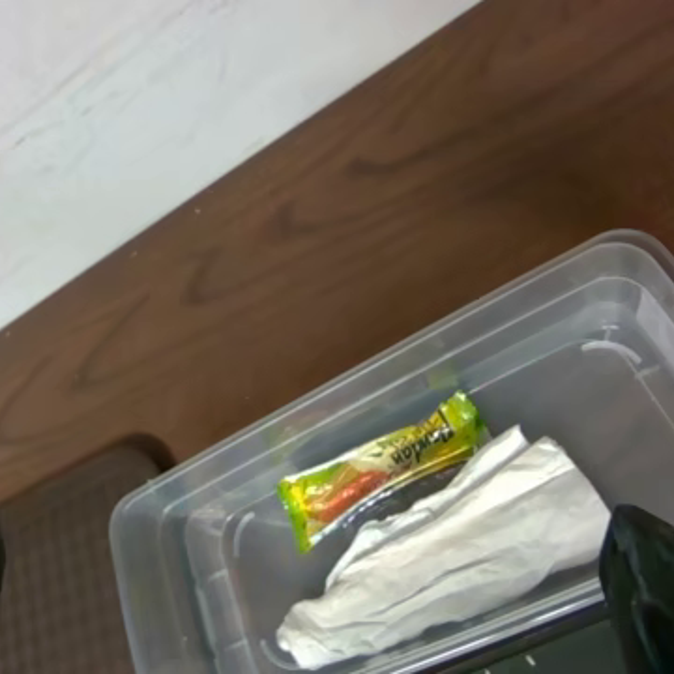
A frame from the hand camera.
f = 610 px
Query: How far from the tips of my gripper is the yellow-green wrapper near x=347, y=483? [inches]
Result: Approximately 10.9 inches.
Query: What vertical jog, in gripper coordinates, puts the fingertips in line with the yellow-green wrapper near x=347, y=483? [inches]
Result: You'd move 6.3 inches down.
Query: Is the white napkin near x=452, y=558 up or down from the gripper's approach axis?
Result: It's down.
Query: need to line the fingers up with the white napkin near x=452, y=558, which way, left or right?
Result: Easy: right.
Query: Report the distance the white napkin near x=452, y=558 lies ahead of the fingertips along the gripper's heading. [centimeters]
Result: About 17.7 centimeters along the axis.
